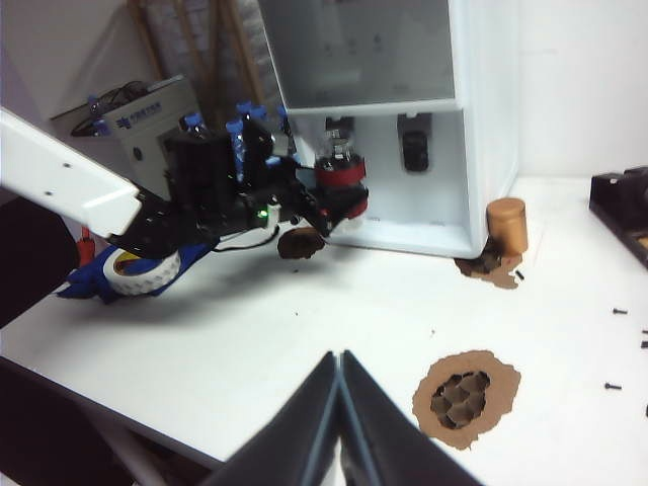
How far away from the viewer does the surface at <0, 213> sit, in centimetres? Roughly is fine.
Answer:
That's 343cm.
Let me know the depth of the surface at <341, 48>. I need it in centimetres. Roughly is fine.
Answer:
Depth: 52cm.
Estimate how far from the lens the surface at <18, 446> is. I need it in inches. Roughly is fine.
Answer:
I'd estimate 58in.
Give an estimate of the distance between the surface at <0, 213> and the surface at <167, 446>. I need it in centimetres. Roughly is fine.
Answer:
374cm
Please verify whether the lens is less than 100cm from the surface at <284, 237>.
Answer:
yes
